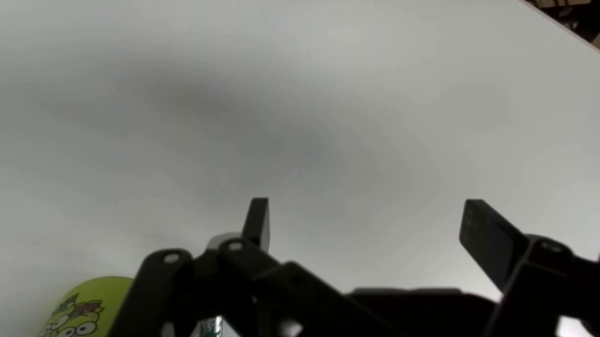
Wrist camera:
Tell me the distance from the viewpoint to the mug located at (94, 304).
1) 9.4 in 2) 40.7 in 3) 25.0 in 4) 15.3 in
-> 1)
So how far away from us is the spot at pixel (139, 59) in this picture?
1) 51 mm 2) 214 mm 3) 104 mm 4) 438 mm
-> 2)
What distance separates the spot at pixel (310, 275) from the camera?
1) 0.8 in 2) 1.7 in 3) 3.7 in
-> 3)
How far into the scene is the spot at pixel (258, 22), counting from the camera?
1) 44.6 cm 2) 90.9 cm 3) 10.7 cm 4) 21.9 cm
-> 4)
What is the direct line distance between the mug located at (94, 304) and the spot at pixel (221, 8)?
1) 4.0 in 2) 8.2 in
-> 2)
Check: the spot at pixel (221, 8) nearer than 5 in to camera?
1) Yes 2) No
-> 2)
